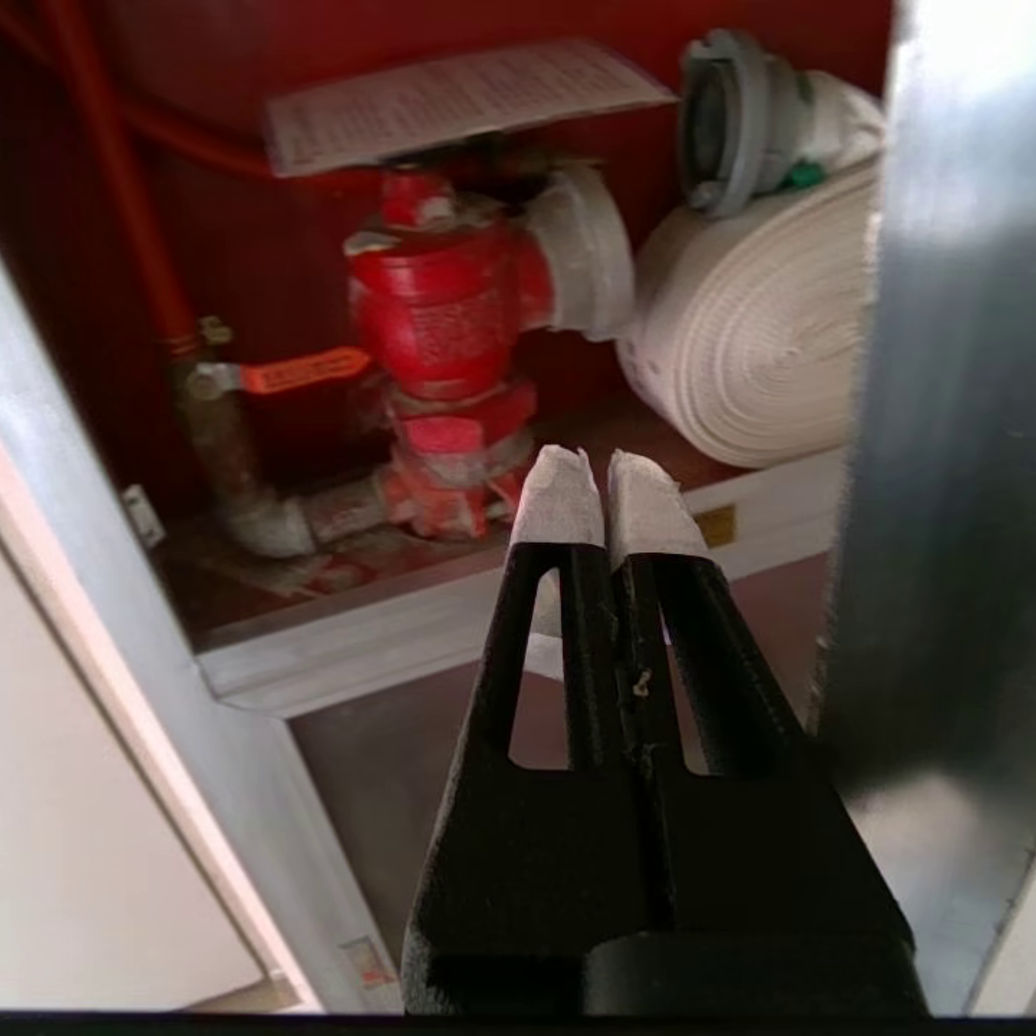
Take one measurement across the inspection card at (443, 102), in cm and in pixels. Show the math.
Actual size: about 19.6 cm
Edges: (265, 139), (632, 64)
Size in pixels = sqrt((632 - 265)^2 + (139 - 64)^2) = 375 px
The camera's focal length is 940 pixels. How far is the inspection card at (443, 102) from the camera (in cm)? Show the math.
Distance from the camera = focal length * actual size / size in pixels = 940 * 19.6 / 375 = 49.1 cm
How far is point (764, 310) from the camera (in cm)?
59.2
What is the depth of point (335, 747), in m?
0.66
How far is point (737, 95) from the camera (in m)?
0.53
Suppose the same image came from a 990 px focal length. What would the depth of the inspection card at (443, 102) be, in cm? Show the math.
Distance from the camera = focal length * actual size / size in pixels = 990 * 19.6 / 375 = 51.7 cm
